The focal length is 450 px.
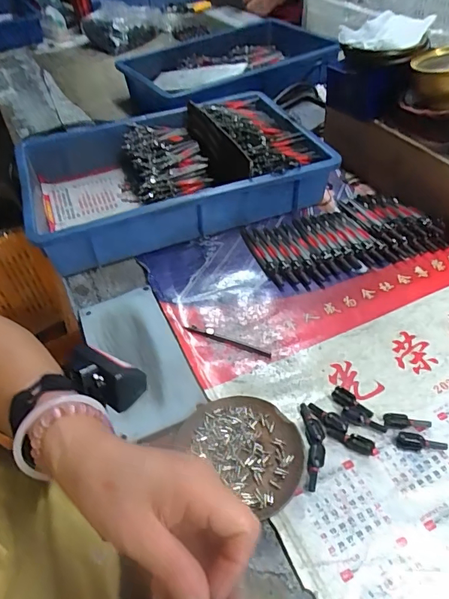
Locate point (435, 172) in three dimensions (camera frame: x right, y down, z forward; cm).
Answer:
(27.9, -16.7, 59.0)

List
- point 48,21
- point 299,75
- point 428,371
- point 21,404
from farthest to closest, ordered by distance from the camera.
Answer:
point 48,21 → point 299,75 → point 428,371 → point 21,404

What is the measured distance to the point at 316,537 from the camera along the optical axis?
362 mm

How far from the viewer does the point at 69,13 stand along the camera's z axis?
152.7cm

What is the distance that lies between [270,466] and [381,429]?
113 mm

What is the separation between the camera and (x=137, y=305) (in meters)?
0.55

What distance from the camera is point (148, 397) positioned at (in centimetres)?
45.9

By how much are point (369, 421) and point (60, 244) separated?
409mm

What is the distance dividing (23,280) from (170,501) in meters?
0.86

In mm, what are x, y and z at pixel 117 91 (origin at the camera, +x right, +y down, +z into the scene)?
(-265, -512, 1101)

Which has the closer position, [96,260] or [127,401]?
[127,401]

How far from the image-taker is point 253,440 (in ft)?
1.36

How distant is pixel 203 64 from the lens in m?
1.06

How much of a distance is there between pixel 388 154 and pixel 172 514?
0.59 meters

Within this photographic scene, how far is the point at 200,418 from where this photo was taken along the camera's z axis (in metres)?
0.43

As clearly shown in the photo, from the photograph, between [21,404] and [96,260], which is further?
[96,260]

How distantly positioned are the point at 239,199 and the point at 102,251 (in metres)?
0.20

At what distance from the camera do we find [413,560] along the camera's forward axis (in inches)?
13.63

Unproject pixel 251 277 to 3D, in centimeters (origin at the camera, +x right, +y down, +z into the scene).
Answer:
(3.5, -2.9, 58.6)

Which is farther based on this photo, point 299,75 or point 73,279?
point 299,75

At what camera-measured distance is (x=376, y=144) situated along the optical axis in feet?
2.18

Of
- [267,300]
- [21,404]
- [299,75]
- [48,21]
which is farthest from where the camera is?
[48,21]

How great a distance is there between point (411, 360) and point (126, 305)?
0.34 metres
